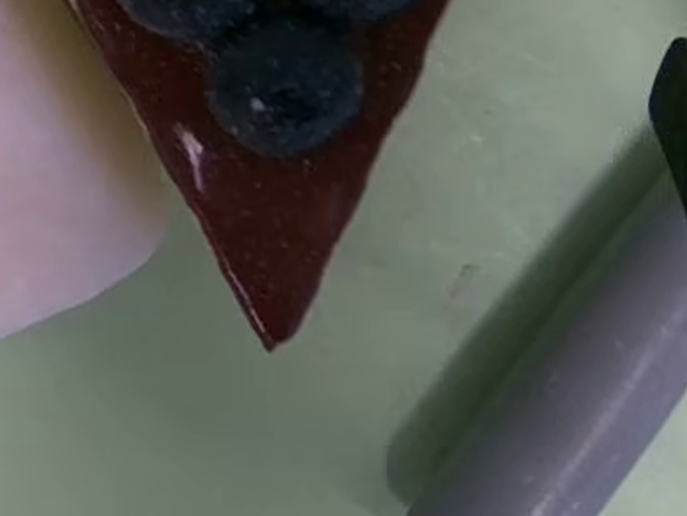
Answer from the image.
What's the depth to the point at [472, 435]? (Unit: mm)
approximately 188 mm
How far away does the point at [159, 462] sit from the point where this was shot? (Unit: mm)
approximately 203 mm
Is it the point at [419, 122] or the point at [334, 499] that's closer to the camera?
the point at [419, 122]
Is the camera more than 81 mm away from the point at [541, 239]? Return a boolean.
true
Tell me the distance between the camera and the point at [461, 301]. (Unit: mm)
approximately 188 mm
